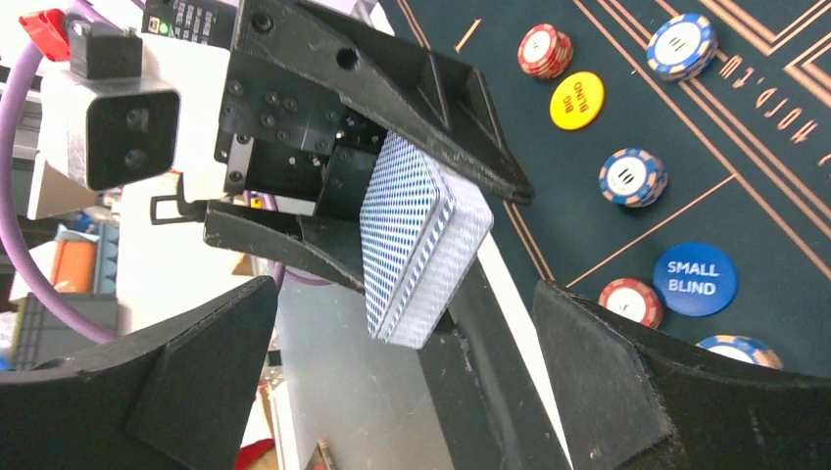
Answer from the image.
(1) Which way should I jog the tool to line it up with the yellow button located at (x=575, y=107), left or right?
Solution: Right.
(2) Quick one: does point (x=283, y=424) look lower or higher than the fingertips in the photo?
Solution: Lower.
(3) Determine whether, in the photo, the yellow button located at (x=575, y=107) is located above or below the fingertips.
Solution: Above.
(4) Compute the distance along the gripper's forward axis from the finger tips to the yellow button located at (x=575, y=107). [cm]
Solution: 23.3 cm.
